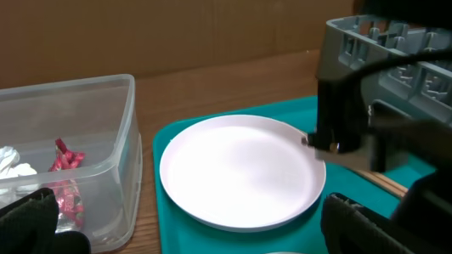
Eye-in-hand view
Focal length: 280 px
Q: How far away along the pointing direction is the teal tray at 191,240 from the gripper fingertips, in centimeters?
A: 11.0 cm along the approach axis.
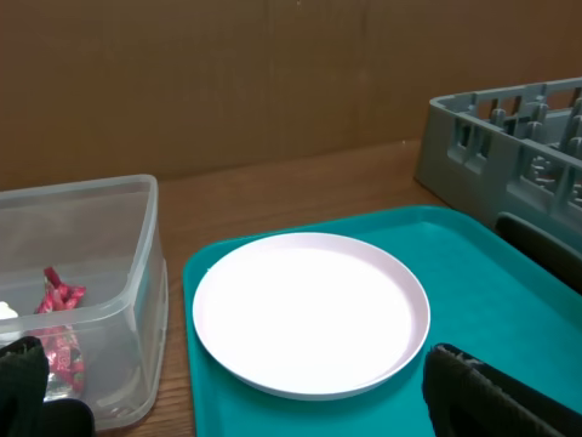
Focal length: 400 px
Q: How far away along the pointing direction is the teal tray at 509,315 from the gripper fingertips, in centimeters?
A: 17.6 cm along the approach axis.
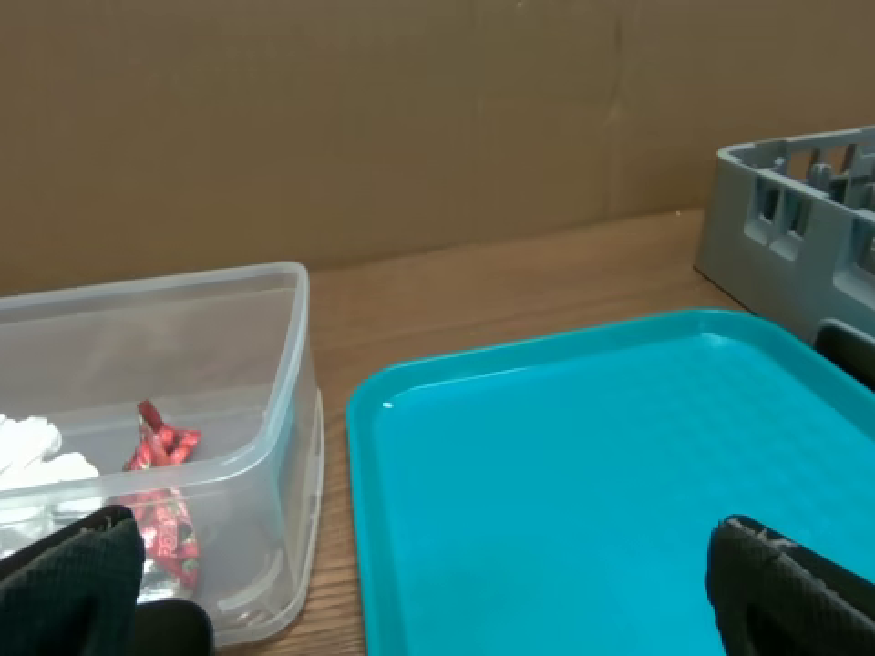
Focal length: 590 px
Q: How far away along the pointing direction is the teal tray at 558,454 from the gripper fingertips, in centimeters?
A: 20.7 cm along the approach axis.
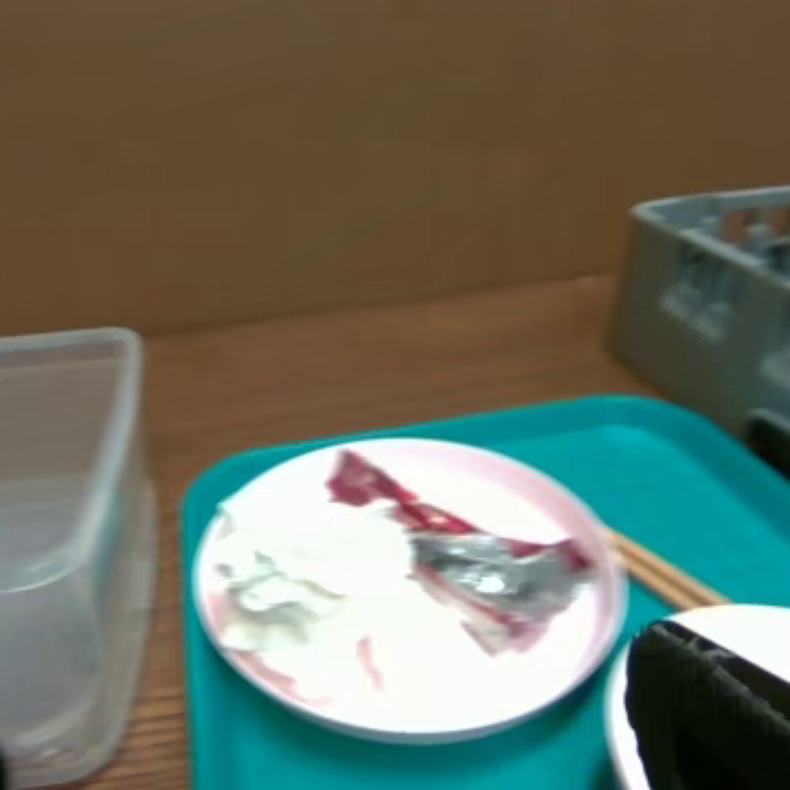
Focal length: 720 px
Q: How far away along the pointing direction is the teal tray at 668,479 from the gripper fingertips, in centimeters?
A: 26.1 cm along the approach axis.
